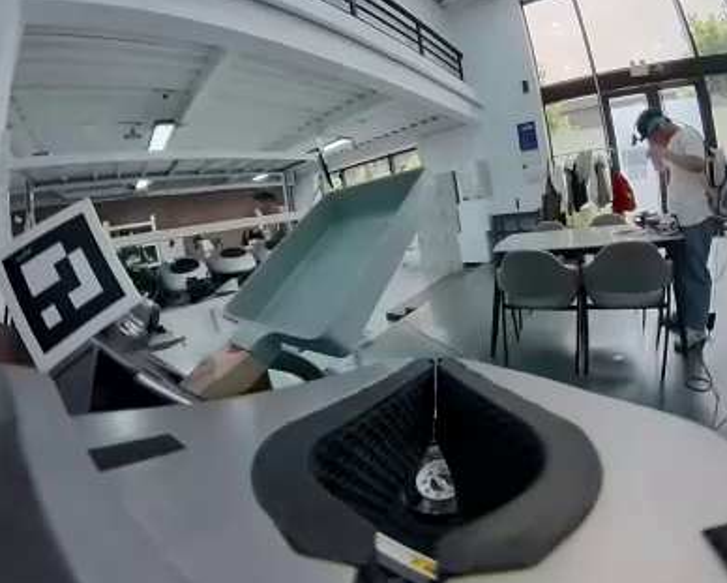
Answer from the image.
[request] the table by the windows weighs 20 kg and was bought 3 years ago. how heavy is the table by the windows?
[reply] It weighs 20 kg.
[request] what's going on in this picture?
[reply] A gripper camera looks out over a large white room with a green rectangular pan and a black and white marker in the foreground, and a person in a cap standing by a table with grey chairs on the right.
[request] How distant is the pan at 323,252 from the spot at pixel 501,347 (metres)? Number only.
[reply] 1.91
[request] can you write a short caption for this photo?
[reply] A green rectangular pan held up in a bright, open workspace.
